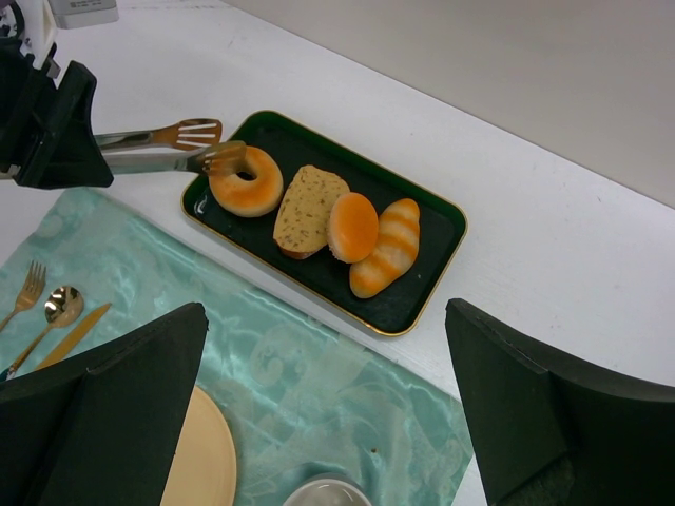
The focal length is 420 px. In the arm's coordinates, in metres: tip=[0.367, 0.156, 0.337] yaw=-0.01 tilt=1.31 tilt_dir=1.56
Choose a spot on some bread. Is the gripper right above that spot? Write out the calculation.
Bread: at (314, 189)
Spot straight below the gripper: (330, 402)
Offset right in the image ≈ -0.020 m
Offset up in the image ≈ 0.237 m
Image right, in the arm's axes = (cos(yaw), sin(yaw)) = (cos(-0.01), sin(-0.01)) = (1.000, -0.010)
Image up, in the arm's axes = (-sin(yaw), cos(yaw)) = (0.010, 1.000)
Move = offset right × image right + offset up × image up = -0.020 × (1.000, -0.010) + 0.237 × (0.010, 1.000) = (-0.018, 0.237) m
New position = tip + move = (0.367, 0.156) + (-0.018, 0.237) = (0.349, 0.393) m
Distance to move = √((-0.018)² + 0.237²) = 0.238 m
Lined up (within 0.02 m)? 0.238 ≥ 0.02, so no
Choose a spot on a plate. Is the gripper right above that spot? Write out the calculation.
Plate: at (203, 474)
Spot straight below the gripper: (330, 402)
Offset right in the image ≈ -0.123 m
Offset up in the image ≈ -0.067 m
Image right, in the arm's axes = (cos(yaw), sin(yaw)) = (cos(-0.01), sin(-0.01)) = (1.000, -0.010)
Image up, in the arm's axes = (-sin(yaw), cos(yaw)) = (0.010, 1.000)
Move = offset right × image right + offset up × image up = -0.123 × (1.000, -0.010) + (-0.067) × (0.010, 1.000) = (-0.124, -0.066) m
New position = tip + move = (0.367, 0.156) + (-0.124, -0.066) = (0.243, 0.090) m
Distance to move = √((-0.124)² + (-0.066)²) = 0.140 m
Lined up (within 0.02 m)? 0.140 ≥ 0.02, so no
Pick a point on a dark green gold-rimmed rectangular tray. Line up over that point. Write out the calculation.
Dark green gold-rimmed rectangular tray: at (392, 311)
Spot straight below the gripper: (330, 402)
Offset right in the image ≈ 0.069 m
Offset up in the image ≈ 0.097 m
Image right, in the arm's axes = (cos(yaw), sin(yaw)) = (cos(-0.01), sin(-0.01)) = (1.000, -0.010)
Image up, in the arm's axes = (-sin(yaw), cos(yaw)) = (0.010, 1.000)
Move = offset right × image right + offset up × image up = 0.069 × (1.000, -0.010) + 0.097 × (0.010, 1.000) = (0.070, 0.096) m
New position = tip + move = (0.367, 0.156) + (0.070, 0.096) = (0.437, 0.252) m
Distance to move = √(0.070² + 0.096²) = 0.119 m
Lined up before moving (within 0.02 m)? 0.119 ≥ 0.02, so no
